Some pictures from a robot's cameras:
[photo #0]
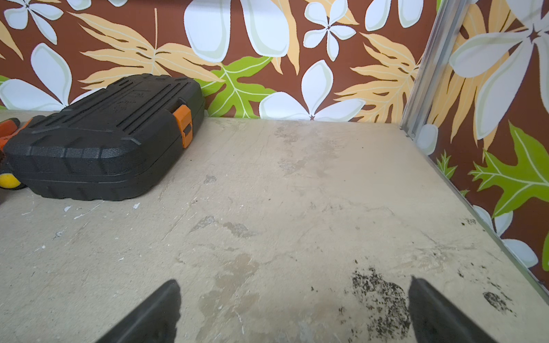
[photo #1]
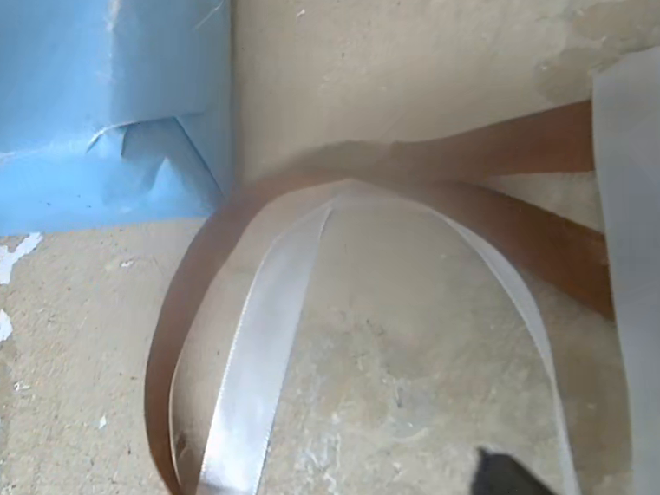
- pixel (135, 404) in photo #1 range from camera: 23 centimetres.
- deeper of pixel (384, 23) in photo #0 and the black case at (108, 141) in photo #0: Pixel (384, 23) in photo #0.
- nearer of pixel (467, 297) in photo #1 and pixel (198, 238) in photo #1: Pixel (467, 297) in photo #1.
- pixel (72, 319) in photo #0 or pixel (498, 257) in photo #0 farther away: Pixel (498, 257) in photo #0.
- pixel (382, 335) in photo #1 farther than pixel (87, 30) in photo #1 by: 4 centimetres.
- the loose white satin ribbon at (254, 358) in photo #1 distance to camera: 22 centimetres.
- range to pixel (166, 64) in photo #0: 45 centimetres.
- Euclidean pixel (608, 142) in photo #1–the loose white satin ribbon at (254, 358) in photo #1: 13 centimetres.
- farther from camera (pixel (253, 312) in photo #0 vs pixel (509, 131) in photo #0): Pixel (509, 131) in photo #0.
